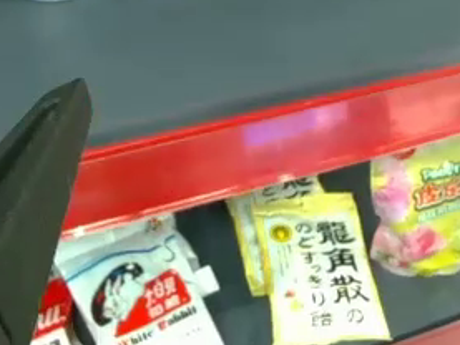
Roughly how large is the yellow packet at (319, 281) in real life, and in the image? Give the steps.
Physical span ~ 18.3 cm
Opposite edges: (306, 195), (330, 344)
Span in the image = sqrt((330 - 306)**2 + (344 - 195)**2) = 151 px
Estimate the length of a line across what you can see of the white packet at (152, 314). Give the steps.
Physical span ~ 11.8 cm
Opposite edges: (93, 336), (201, 298)
Span in the image = sqrt((201 - 93)**2 + (336 - 298)**2) = 114 px
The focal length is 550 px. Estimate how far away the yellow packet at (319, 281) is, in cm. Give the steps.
Depth = focal length * physical span / span in the image = 550 * 18.3 / 151 = 66.7 cm
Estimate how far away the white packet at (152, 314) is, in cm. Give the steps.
Depth = focal length * physical span / span in the image = 550 * 11.8 / 114 = 56.9 cm
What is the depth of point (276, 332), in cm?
59.3
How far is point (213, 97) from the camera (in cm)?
26.7
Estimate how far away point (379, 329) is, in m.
0.602
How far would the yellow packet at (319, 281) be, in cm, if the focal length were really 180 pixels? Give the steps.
Depth = focal length * physical span / span in the image = 180 * 18.3 / 151 = 21.8 cm
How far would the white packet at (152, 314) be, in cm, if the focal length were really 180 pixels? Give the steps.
Depth = focal length * physical span / span in the image = 180 * 11.8 / 114 = 18.6 cm
